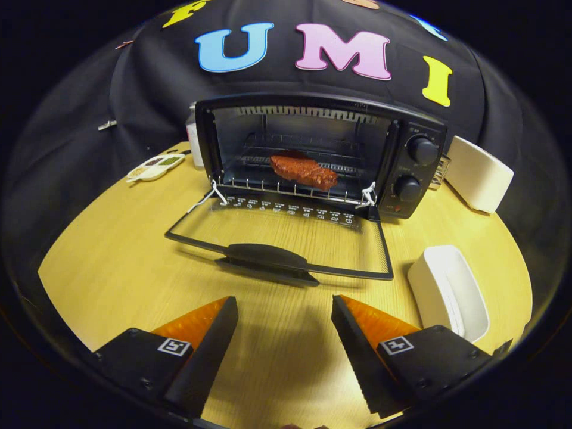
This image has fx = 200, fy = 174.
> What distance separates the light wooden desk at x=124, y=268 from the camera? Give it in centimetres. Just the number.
20.1
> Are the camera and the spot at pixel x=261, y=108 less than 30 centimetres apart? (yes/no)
yes
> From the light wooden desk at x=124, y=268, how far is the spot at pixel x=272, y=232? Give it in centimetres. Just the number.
23.5
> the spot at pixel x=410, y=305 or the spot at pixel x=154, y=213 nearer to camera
spot at pixel x=410, y=305
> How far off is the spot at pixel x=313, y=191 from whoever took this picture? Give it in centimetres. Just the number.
26.4
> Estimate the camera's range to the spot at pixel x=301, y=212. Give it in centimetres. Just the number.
28.8
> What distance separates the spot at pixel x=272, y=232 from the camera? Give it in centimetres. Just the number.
25.9
